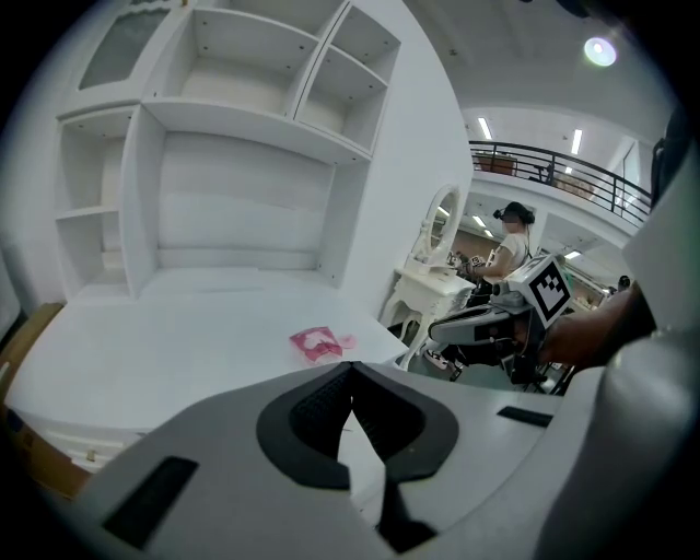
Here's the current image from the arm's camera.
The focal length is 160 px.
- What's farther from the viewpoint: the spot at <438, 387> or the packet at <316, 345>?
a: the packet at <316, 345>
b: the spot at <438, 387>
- a: the packet at <316, 345>
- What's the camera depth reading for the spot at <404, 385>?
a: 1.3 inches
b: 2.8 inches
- b: 2.8 inches
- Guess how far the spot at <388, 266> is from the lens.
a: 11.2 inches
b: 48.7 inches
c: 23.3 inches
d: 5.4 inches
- b: 48.7 inches
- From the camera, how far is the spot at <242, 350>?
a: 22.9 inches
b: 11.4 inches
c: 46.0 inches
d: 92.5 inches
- b: 11.4 inches
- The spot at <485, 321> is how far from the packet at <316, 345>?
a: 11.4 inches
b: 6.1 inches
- a: 11.4 inches
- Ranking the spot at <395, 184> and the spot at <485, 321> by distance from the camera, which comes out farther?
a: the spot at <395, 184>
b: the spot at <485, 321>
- a: the spot at <395, 184>
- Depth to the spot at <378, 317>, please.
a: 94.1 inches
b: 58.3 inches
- b: 58.3 inches
